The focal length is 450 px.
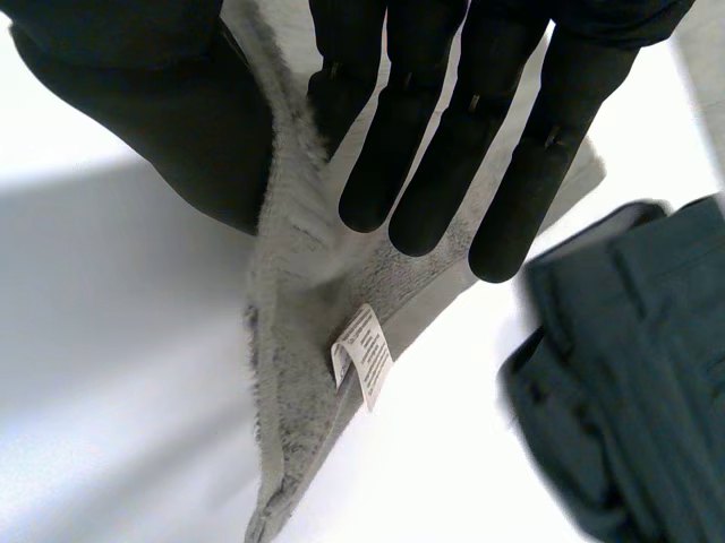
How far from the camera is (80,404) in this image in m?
0.16

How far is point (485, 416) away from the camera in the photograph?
0.26 meters

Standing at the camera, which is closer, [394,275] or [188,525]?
[188,525]

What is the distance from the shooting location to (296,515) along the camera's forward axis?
0.19m

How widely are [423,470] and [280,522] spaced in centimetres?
8.1

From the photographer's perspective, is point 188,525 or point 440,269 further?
point 440,269

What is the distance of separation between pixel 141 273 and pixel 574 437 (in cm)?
24.4

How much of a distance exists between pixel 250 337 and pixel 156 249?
0.174ft

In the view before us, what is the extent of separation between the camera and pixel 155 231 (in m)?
0.18

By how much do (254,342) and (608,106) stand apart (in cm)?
40.5

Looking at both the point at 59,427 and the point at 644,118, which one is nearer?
the point at 59,427

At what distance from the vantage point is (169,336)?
176 millimetres

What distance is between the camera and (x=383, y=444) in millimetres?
222

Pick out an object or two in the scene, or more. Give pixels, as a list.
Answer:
- small white label (363, 354)

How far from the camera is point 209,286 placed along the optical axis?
7.36 inches

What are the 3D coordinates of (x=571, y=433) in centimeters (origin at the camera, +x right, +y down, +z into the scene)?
(12.2, 9.5, 25.4)

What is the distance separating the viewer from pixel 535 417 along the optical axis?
0.25 metres

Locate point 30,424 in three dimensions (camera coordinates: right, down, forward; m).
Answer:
(-0.110, 0.053, 0.148)
